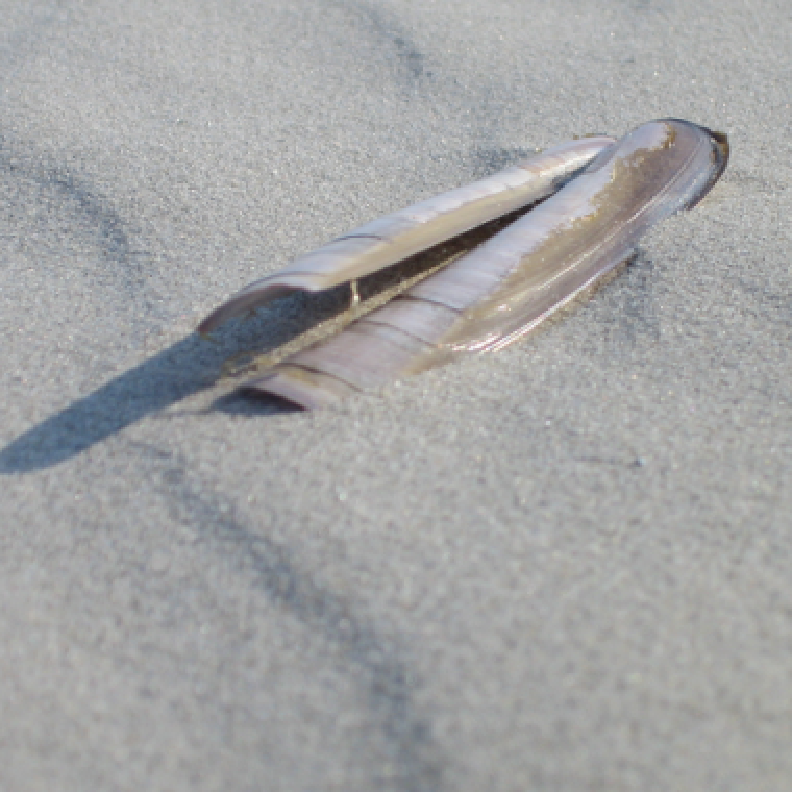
Operator: What depth does the camera see the open shell @ <501, 265> at?
Robot: 12 inches
